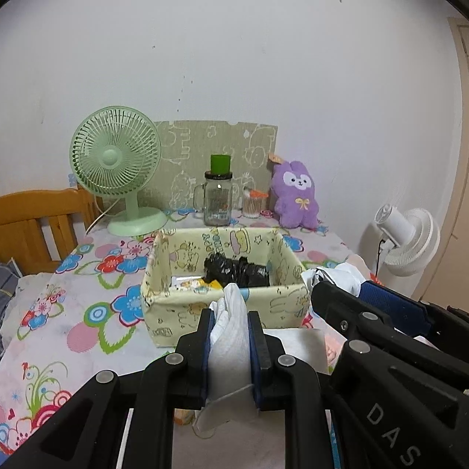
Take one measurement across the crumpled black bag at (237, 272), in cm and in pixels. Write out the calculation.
Real size ≈ 10.3 cm
Edges: (204, 267), (269, 277)
Size in the image = sqrt((269 - 204)^2 + (277 - 267)^2) = 66 px
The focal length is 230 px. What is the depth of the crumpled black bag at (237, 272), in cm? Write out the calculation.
Distance = focal length * real size / size in the image = 230 * 10.3 / 66 = 35.9 cm
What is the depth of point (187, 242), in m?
0.35
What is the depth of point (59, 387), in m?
0.19
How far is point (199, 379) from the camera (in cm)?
6.9
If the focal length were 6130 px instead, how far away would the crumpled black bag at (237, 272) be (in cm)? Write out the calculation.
Distance = focal length * real size / size in the image = 6130 * 10.3 / 66 = 956.7 cm
